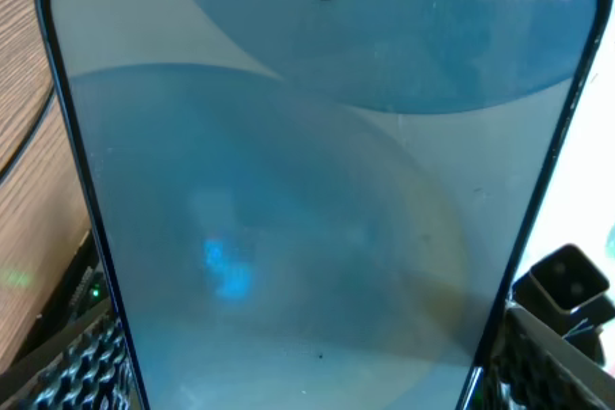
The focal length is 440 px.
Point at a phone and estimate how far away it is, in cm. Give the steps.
Position in the image: (319, 84)
Opposite edges: (79, 171), (550, 171)
Span in the image = 550 - 79 = 471 px
Real span ≈ 7.5 cm
Depth = focal length × real span / span in the image = 440 × 7.5 / 471 = 7.0 cm
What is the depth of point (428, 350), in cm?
8.8
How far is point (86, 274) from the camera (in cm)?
44.2
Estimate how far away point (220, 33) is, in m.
0.061
